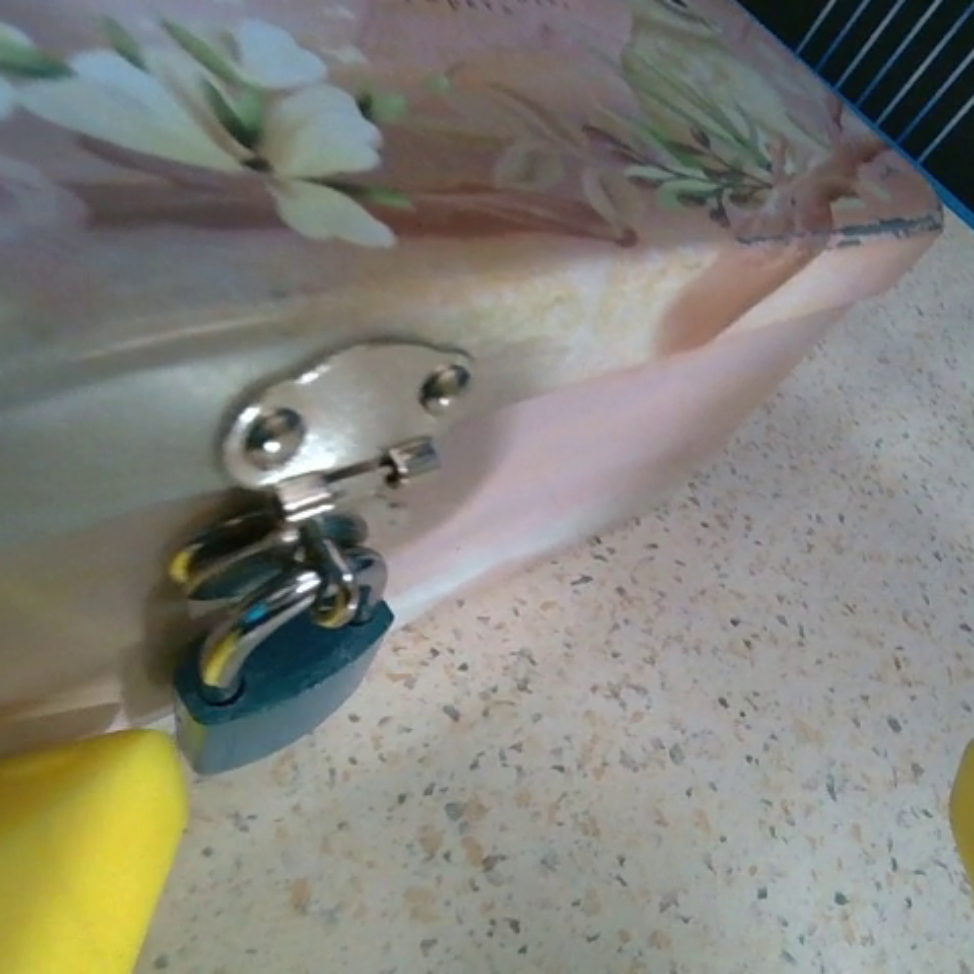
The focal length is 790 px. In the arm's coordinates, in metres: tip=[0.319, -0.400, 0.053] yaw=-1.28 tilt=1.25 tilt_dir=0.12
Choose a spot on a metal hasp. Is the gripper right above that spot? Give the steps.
Metal hasp: at (331, 437)
Spot straight below the gripper: (451, 866)
Gap right in the picture: about -0.037 m
Gap up in the picture: about 0.012 m
Picture right, in the arm's axes = (cos(yaw), sin(yaw)) = (cos(-1.28), sin(-1.28)) = (0.287, -0.958)
Picture up, in the arm's axes = (-sin(yaw), cos(yaw)) = (0.958, 0.287)
Move = gap right * picture right + gap up * picture up = -0.037 * (0.287, -0.958) + 0.012 * (0.958, 0.287) = (0.001, 0.039) m
Target = tip + move = (0.319, -0.400) + (0.001, 0.039) = (0.320, -0.361) m
Distance to move = sqrt(0.001^2 + 0.039^2) = 0.039 m
Lined up (within 0.02 m)? 0.039 >= 0.02, so no
